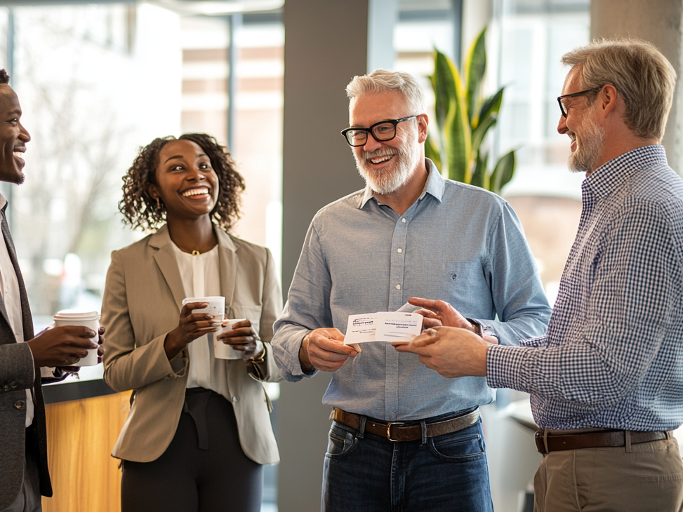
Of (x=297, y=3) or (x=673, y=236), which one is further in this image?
(x=297, y=3)

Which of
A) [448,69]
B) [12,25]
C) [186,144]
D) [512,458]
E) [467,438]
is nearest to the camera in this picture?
[467,438]

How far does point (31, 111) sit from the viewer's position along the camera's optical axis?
26.1 ft

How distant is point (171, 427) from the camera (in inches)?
84.6

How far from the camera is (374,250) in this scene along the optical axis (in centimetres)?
202

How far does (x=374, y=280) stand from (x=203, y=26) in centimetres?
605

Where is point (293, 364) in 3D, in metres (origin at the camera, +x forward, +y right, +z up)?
(1.95, -0.13, -0.30)

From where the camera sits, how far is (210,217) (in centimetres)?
268

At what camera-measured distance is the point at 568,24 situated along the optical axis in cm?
574

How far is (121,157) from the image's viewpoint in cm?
837

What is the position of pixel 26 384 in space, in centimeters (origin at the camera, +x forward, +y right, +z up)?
(163, -75, -31)

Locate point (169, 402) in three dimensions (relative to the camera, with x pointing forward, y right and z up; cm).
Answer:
(219, -54, -46)

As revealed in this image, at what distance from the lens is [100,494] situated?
3.00 metres

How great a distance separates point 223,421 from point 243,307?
39 cm

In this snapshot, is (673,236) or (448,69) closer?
(673,236)

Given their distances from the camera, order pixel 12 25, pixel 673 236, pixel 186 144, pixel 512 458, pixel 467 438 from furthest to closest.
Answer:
pixel 12 25, pixel 512 458, pixel 186 144, pixel 467 438, pixel 673 236

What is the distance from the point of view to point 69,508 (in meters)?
2.85

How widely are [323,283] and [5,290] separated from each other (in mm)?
891

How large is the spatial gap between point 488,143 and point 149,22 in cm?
443

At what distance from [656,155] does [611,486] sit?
723mm

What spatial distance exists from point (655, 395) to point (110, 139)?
7.75 m

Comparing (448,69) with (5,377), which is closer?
(5,377)

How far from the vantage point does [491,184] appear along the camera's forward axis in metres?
4.22
